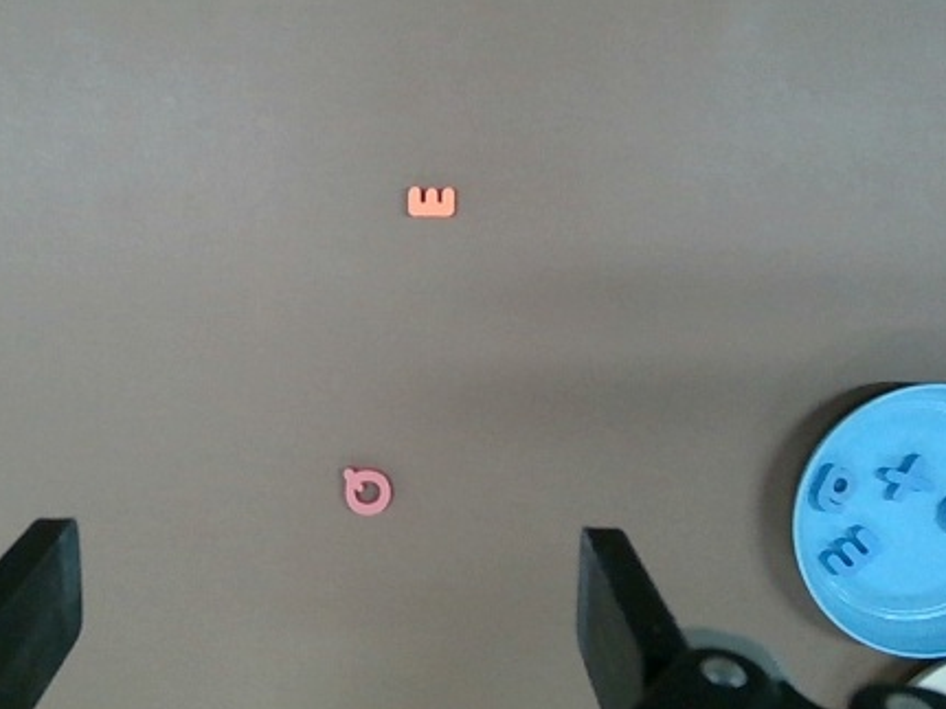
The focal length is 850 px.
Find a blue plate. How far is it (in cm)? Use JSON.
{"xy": [931, 516], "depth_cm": 61.7}
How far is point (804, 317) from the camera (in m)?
0.613
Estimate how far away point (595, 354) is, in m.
0.612
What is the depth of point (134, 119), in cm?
59.9
